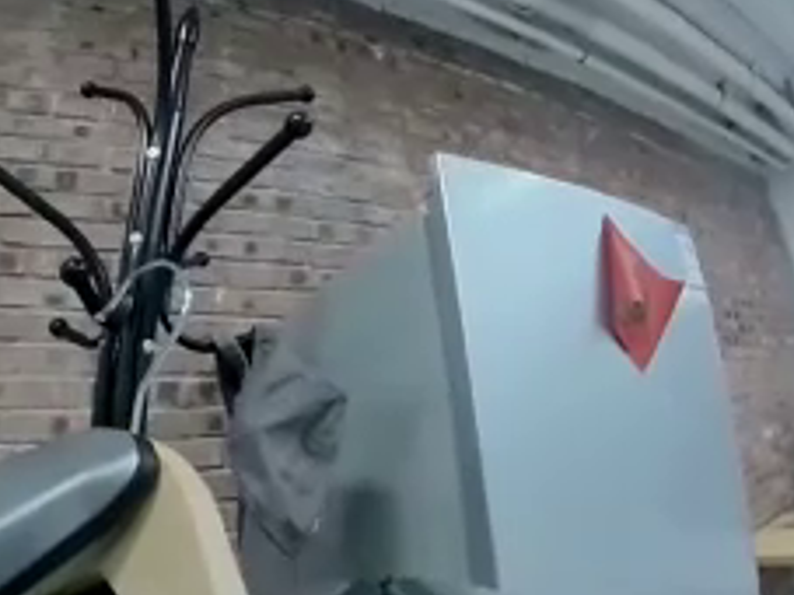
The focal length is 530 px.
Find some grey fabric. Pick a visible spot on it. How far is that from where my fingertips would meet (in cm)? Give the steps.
Where the fingertips would meet: pixel (347, 573), depth: about 10.7 cm
Grey fabric: pixel (288, 414), depth: about 46.6 cm
Ahead = object depth - fingertip depth = 46.6 - 10.7 = 35.9 cm
Right of the fingertips: about -7.5 cm
Down from the fingertips: about 2.7 cm
Straight-line distance = sqrt(ahead^2 + right^2 + down^2) = sqrt(35.9^2 + (-7.5)^2 + 2.7^2) = 36.8 cm
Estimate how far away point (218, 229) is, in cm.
107.1
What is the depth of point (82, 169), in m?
0.965
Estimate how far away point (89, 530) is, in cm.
13.6
